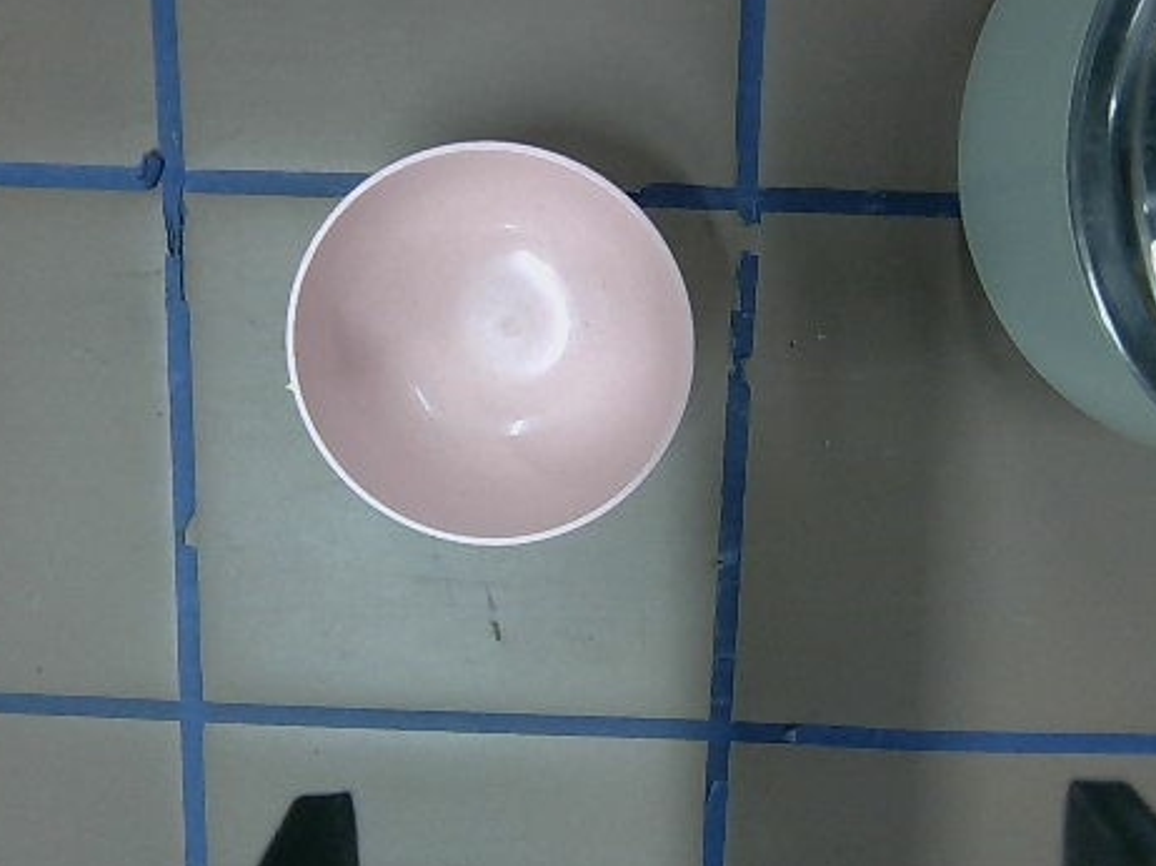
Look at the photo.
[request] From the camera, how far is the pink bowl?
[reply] approximately 48.2 cm
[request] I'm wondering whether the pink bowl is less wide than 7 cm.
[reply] no
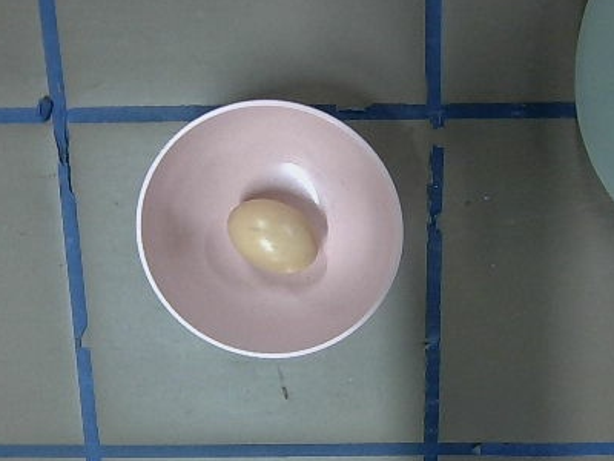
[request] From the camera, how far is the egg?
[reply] approximately 42.8 cm
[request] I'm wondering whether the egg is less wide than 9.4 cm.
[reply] yes
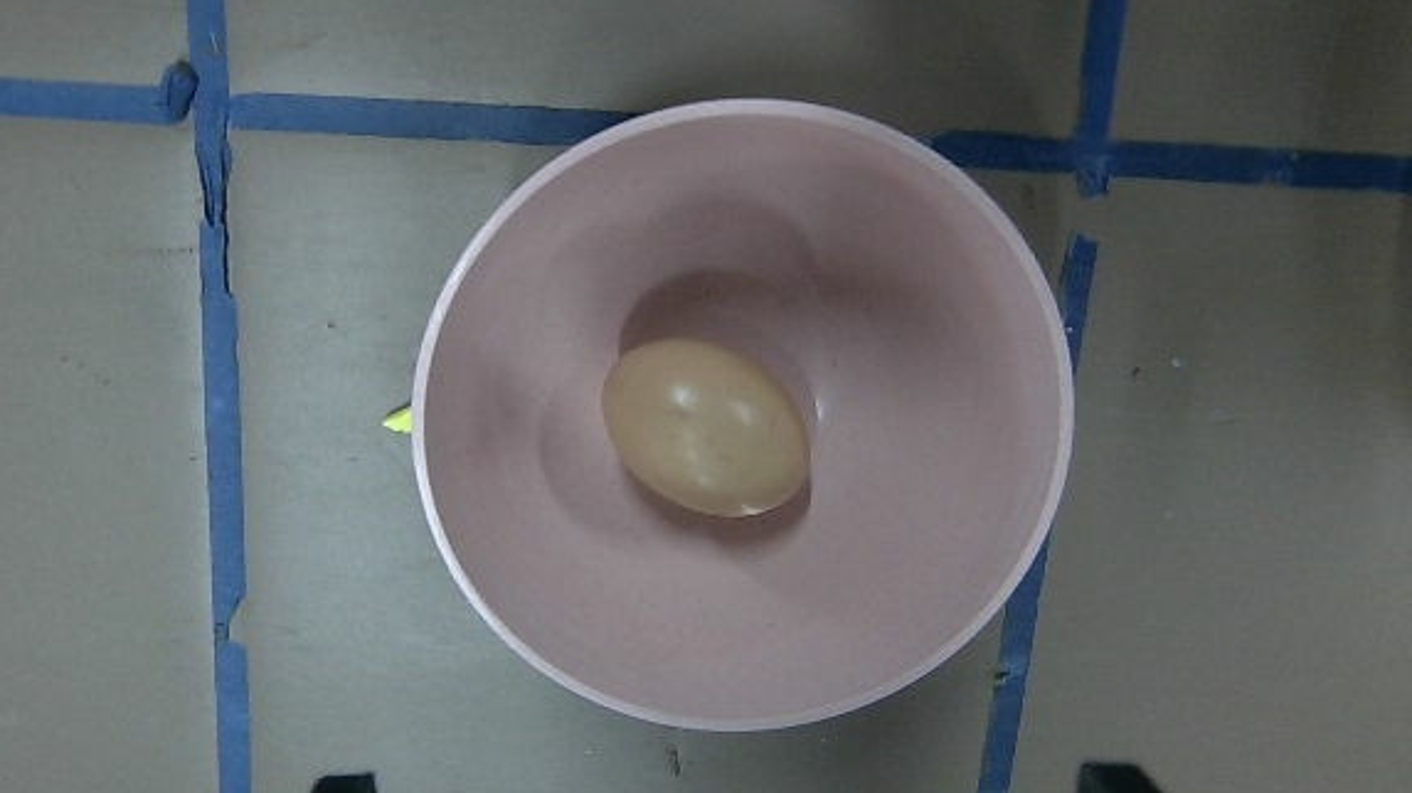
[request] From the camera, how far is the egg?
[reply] approximately 28.6 cm
